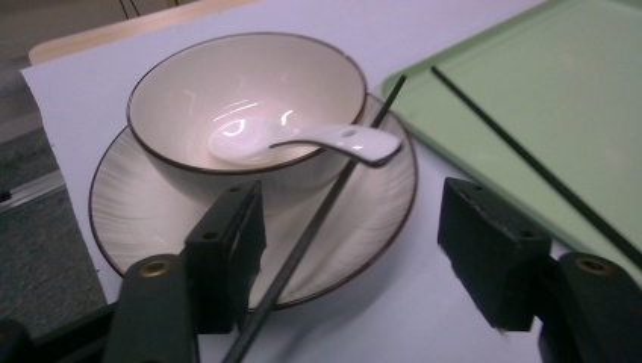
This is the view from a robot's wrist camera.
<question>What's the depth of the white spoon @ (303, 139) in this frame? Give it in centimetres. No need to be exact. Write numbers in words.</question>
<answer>fourteen centimetres</answer>
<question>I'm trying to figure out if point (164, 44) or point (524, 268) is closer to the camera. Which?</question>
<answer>point (524, 268)</answer>
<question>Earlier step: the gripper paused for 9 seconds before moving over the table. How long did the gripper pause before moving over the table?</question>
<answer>9 seconds</answer>
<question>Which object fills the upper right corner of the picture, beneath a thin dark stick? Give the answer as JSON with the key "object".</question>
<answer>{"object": "green tray"}</answer>
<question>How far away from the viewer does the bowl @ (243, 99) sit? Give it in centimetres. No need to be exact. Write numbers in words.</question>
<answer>twenty-one centimetres</answer>
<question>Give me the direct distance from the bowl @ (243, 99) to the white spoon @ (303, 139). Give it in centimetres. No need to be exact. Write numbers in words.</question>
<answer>eight centimetres</answer>
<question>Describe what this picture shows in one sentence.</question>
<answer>A robot's gripper is poised over a table with a white spoon in a cream bowl on a plate, a dark chopstick-like stick lying across the plate, and another on a green tray.</answer>
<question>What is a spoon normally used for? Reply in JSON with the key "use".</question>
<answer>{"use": "scooping up and eating food such as soup"}</answer>
